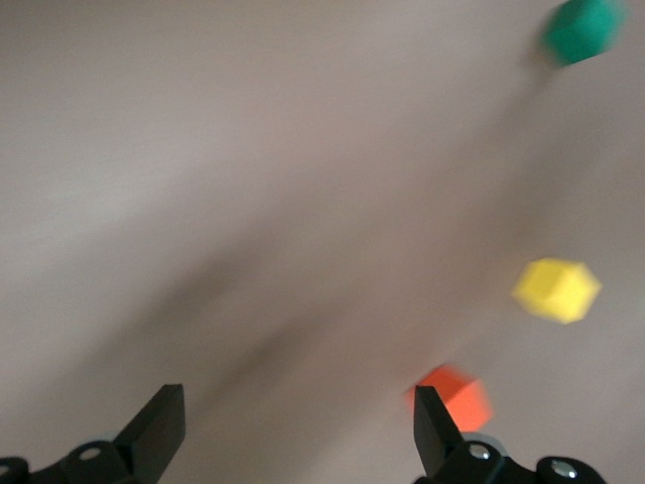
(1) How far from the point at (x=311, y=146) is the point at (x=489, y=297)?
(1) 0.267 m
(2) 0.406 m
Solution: (1) 0.267 m
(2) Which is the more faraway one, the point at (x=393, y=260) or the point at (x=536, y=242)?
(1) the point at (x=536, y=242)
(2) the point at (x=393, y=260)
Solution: (1) the point at (x=536, y=242)
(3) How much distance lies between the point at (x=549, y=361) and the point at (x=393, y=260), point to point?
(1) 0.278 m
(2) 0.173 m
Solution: (1) 0.278 m
